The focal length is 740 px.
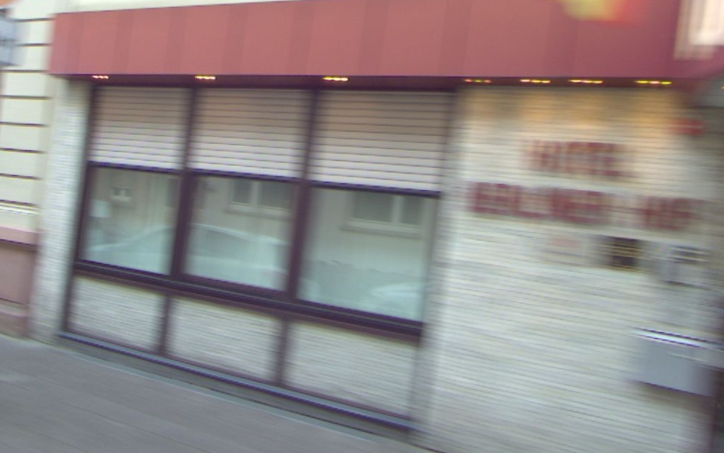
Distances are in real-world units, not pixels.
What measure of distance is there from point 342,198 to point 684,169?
2.59m

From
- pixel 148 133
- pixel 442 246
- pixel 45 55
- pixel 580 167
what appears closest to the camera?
pixel 580 167

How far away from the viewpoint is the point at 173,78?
640cm

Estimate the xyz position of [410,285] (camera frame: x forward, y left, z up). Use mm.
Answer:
(6062, -372, -456)

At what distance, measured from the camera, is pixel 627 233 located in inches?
196

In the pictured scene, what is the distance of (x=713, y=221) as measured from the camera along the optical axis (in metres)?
4.81

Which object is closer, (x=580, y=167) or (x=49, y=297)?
(x=580, y=167)

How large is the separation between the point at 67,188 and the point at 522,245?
14.1 feet

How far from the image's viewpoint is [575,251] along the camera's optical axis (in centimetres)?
510

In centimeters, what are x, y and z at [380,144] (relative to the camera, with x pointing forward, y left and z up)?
(579, -12, 60)

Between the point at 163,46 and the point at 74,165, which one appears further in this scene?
the point at 74,165

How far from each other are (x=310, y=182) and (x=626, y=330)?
2.49 m

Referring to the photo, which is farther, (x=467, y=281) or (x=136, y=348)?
(x=136, y=348)

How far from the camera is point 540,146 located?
17.0 ft

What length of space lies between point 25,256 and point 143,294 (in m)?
1.48

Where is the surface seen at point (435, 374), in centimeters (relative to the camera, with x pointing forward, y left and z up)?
(534, -50, -101)

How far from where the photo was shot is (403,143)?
18.7ft

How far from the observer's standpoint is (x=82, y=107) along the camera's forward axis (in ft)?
22.7

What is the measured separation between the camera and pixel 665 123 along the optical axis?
194 inches

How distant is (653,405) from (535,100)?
79.4 inches

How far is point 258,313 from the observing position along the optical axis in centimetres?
609

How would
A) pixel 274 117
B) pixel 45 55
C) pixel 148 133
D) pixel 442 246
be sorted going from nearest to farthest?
pixel 442 246, pixel 274 117, pixel 148 133, pixel 45 55

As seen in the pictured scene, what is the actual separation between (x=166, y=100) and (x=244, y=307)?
2004 mm
